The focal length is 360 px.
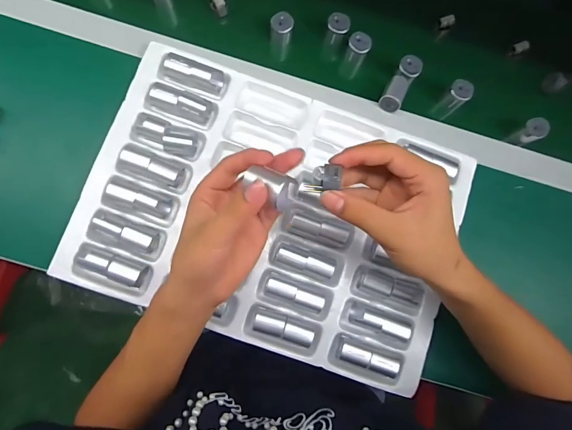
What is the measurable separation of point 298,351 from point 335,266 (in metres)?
0.111

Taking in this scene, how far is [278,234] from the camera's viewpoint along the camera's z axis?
0.457 m

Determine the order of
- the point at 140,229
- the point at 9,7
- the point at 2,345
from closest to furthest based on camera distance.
the point at 140,229, the point at 9,7, the point at 2,345

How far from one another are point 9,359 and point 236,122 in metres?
1.065

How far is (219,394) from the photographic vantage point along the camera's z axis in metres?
0.379

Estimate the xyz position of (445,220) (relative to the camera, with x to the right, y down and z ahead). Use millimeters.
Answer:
(129, 4, 295)

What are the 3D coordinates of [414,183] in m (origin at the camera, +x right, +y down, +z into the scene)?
(0.100, -0.025, 0.284)

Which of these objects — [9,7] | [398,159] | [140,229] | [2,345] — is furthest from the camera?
[2,345]

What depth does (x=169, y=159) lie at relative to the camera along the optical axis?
1.468ft

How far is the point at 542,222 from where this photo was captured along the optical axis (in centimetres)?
52.9

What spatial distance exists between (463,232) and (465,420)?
0.313 m

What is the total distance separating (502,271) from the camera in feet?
1.911

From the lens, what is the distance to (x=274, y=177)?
0.976 ft

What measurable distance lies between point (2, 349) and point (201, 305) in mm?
1051

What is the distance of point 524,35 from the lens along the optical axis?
2.800 feet

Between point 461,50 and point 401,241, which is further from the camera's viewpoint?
point 461,50

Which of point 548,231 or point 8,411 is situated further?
point 8,411

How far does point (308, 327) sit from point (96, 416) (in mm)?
238

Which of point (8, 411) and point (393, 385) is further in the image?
point (8, 411)

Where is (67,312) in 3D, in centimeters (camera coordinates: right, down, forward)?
(-66.2, 29.6, 110.6)

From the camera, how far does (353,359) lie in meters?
0.428

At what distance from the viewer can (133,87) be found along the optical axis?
0.464 metres

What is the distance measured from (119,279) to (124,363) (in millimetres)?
102
